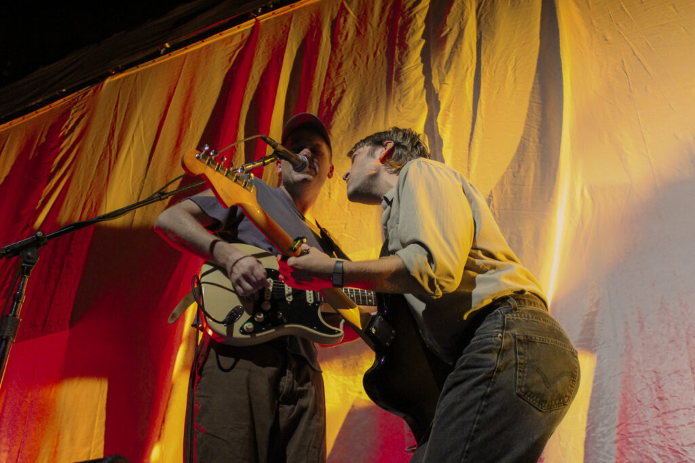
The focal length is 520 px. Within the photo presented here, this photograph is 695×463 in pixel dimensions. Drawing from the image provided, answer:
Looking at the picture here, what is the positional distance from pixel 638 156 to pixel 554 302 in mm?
717

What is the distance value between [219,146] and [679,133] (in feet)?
7.45

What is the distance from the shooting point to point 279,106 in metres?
2.97

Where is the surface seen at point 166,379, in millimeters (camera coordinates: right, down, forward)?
(-859, 706, 2488)

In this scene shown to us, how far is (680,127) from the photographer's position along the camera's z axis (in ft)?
7.04

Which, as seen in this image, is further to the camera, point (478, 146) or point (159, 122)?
point (159, 122)

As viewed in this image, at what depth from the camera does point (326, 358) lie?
7.79 feet

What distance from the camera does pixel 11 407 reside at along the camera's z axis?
2689 mm

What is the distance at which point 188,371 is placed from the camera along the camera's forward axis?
2482 mm

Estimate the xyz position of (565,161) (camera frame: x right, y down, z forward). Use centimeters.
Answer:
(95, -31, 229)

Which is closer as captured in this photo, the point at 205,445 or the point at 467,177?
the point at 205,445

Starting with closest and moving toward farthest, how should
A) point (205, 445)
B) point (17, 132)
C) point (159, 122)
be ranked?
point (205, 445), point (159, 122), point (17, 132)

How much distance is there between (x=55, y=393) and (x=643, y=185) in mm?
2849

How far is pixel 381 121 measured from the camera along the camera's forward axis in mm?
2705

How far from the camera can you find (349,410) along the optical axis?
2234 millimetres

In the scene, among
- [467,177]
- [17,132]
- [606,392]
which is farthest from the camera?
[17,132]

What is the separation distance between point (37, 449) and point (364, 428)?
5.21 feet

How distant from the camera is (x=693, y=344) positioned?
5.90 feet

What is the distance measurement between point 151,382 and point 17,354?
3.04ft

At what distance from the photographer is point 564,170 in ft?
7.45

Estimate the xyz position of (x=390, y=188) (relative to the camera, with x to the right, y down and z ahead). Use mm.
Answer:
(151, -150, 1840)

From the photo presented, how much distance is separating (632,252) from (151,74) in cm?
315

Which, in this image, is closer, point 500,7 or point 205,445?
point 205,445
